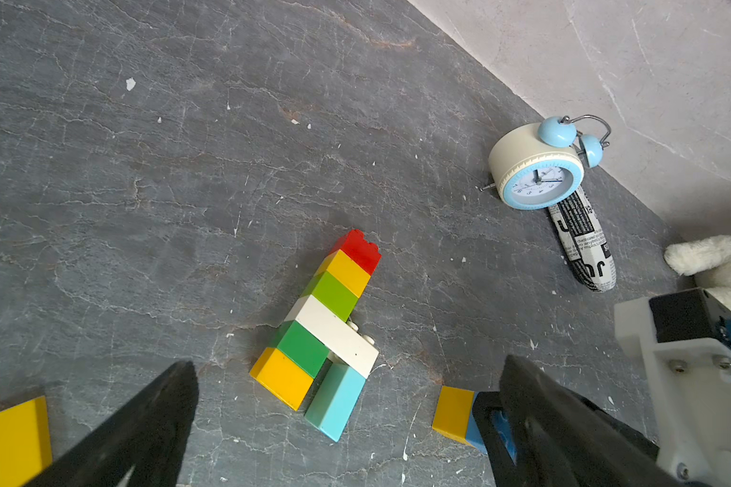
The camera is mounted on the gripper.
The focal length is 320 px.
How much higher or lower than the tool line is the light blue brick at (333, 402), as seen by the wrist camera? Answer in a sentence.
Answer:
In the wrist camera image, the vertical offset of the light blue brick at (333, 402) from the gripper's pointing line is 11.2 cm down.
how far forward along the gripper's pointing direction is the alarm clock relative to the finger tips
Answer in a sentence.
Answer:
The approach-axis offset between the TCP and the alarm clock is 24.0 cm.
Need to know: does aligning with the alarm clock require a leftward move of the jaws?
Answer:
no
